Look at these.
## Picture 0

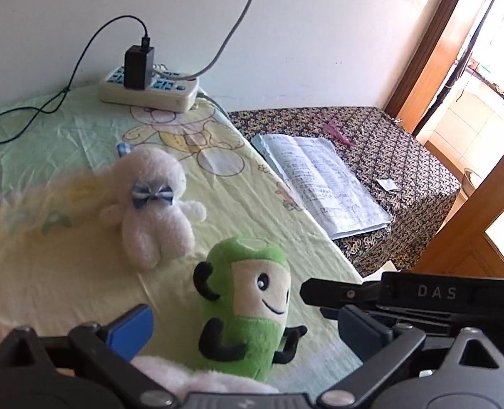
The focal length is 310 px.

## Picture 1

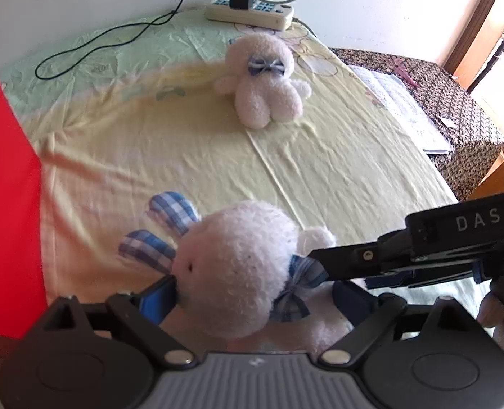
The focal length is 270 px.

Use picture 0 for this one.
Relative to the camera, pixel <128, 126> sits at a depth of seventeen inches.
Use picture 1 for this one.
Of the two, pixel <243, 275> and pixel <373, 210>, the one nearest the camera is pixel <243, 275>.
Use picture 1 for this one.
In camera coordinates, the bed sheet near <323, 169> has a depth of ten inches.
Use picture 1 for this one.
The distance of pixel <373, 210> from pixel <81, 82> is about sixteen inches.
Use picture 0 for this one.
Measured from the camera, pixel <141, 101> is eighteen inches away.
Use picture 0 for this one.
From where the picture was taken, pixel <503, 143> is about sixty-five inches away.
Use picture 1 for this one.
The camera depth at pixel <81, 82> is twelve inches.
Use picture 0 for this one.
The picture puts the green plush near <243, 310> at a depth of eight inches.
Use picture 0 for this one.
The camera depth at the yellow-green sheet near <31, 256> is ten inches.
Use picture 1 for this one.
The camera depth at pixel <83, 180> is nine inches.
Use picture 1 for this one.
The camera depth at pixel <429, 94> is twenty-six inches.
